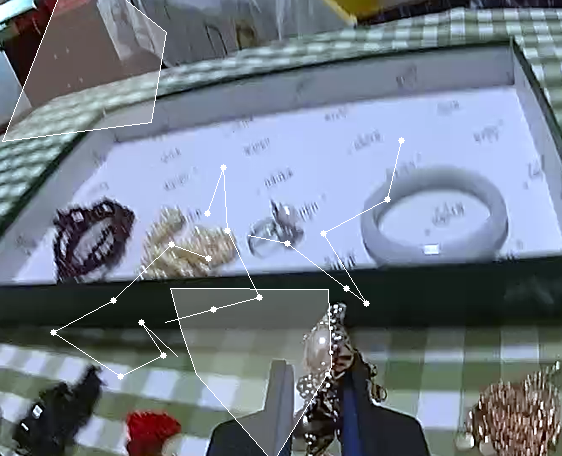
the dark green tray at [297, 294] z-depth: 195 millimetres.
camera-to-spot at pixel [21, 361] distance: 248 millimetres.
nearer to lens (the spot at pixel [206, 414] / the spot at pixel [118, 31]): The spot at pixel [206, 414].
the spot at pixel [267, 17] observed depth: 647 millimetres.
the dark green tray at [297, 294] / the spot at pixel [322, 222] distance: 73 millimetres.
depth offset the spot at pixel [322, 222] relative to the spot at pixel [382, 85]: -83 millimetres.
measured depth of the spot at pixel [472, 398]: 163 millimetres.
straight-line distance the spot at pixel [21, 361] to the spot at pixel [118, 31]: 2335 millimetres.
